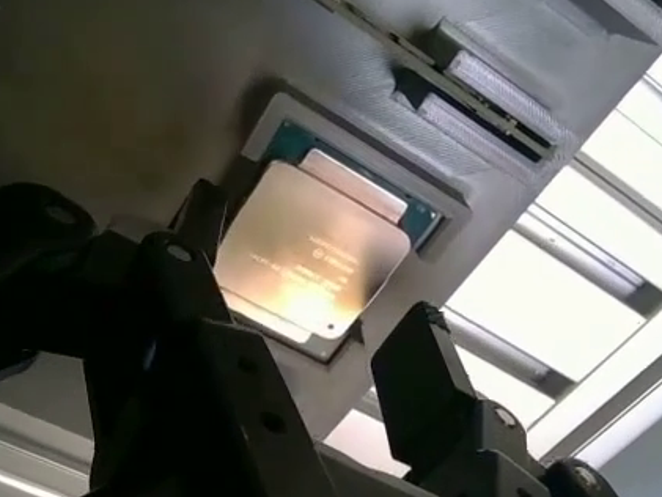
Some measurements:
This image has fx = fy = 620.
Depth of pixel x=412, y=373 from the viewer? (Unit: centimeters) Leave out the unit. 14.1
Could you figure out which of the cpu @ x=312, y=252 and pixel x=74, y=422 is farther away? pixel x=74, y=422
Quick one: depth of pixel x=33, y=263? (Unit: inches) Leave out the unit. 3.8
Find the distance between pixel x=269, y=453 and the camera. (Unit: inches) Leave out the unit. 2.8
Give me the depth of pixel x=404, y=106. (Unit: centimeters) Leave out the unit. 15.7
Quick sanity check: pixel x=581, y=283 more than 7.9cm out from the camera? Yes
